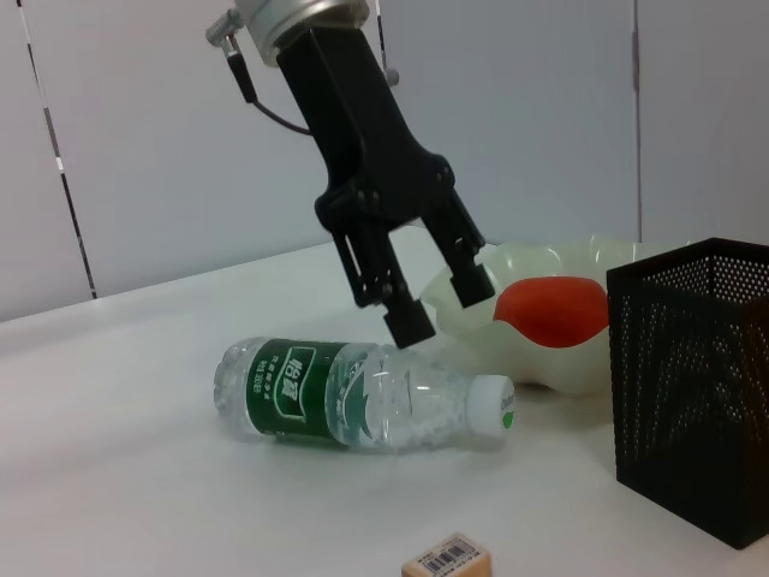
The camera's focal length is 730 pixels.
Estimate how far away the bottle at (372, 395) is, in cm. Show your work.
Actual span ≈ 17.9 cm
Edge pixels: (215, 387), (513, 404)
Span in pixels = √((513 − 215)² + (404 − 387)²) = 298 px
Depth = focal length × actual span / span in pixels = 730 × 17.9 / 298 = 43.8 cm
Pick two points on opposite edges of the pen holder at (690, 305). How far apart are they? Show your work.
Actual span ≈ 12.6 cm
Edge pixels: (687, 247), (687, 519)
Span in pixels = 519 − 247 = 272 px
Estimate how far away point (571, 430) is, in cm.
41.5
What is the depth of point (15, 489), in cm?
42.9
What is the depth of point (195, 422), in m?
0.486
